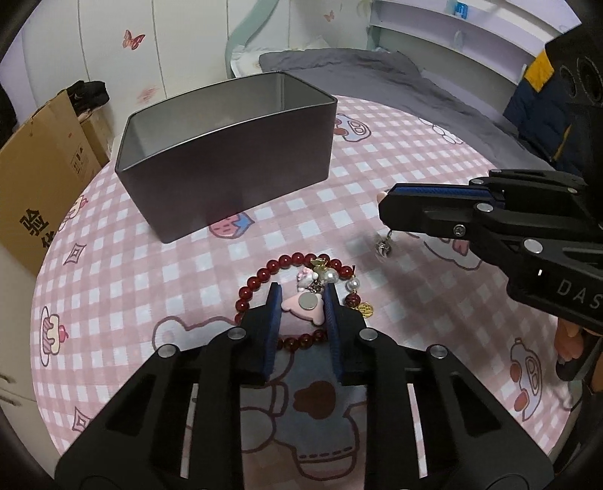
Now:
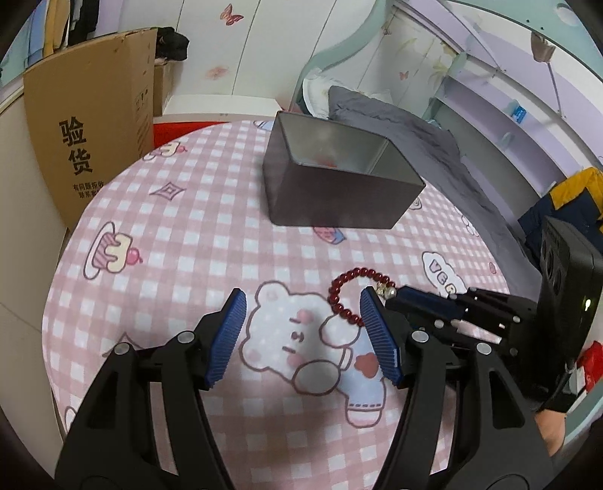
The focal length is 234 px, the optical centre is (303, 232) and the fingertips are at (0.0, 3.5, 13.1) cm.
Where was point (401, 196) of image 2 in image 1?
[311, 129]
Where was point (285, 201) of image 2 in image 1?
[157, 211]
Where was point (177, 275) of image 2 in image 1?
[90, 340]
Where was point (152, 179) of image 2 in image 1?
[64, 247]
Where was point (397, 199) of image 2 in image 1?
[309, 136]
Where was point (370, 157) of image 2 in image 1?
[275, 103]
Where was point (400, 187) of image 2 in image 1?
[296, 118]
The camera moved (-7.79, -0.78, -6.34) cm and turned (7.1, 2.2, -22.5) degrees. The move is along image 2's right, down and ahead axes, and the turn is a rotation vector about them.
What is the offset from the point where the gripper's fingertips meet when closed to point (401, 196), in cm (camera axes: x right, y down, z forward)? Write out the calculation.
Same point in image 1: (311, 129)
Lens distortion: too large to triangulate
Depth by eye ≈ 20.8 cm
Right of the camera ≈ 9.4 cm
Down from the camera ≈ -3.4 cm
Offset = (right, down, depth) − fingertips = (9.4, -3.4, 20.8) − (0.0, 3.5, 13.1) = (9.4, -6.9, 7.7) cm
Would closing now pinch that exact spot? no
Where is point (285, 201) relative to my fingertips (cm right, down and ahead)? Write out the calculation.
Same point in image 1: (157, 211)
Lens distortion: too large to triangulate
Depth by eye ≈ 18.3 cm
Right of the camera = (x − centre x) × depth / focal length = (285 − 303) × 18.3 / 234 = -1.4 cm
Down from the camera = (y − centre y) × depth / focal length = (201 − 232) × 18.3 / 234 = -2.4 cm
Offset = (right, down, depth) − fingertips = (-1.4, -2.4, 18.3) − (0.0, 3.5, 13.1) = (-1.4, -5.9, 5.2) cm
Would closing now pinch that exact spot? no
